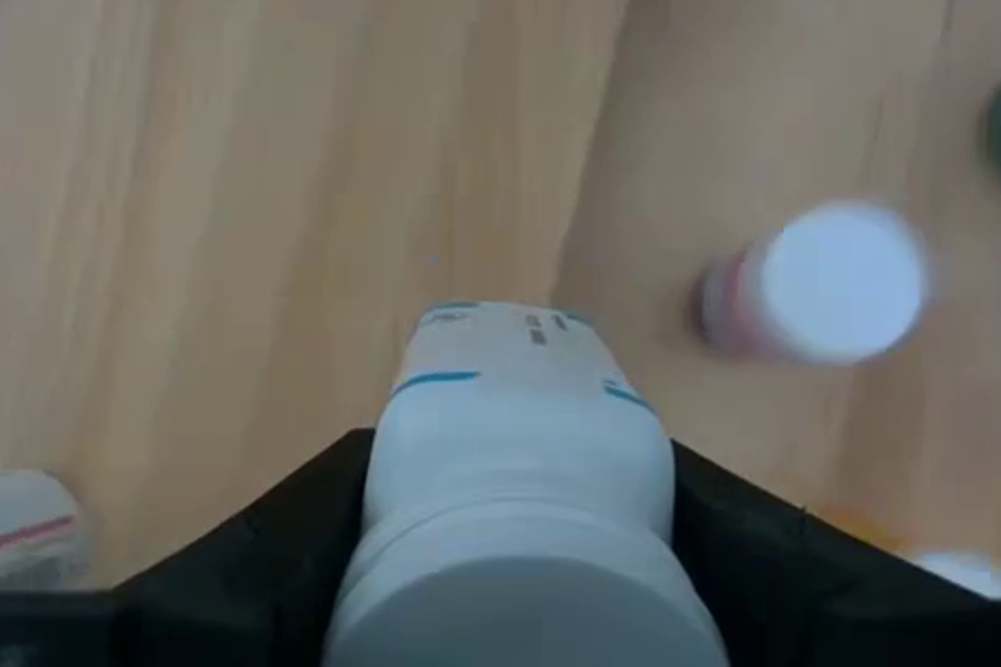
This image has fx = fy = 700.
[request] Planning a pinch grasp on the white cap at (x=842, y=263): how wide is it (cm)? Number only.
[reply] 3.9
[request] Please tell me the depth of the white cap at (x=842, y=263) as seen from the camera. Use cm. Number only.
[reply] 17.0
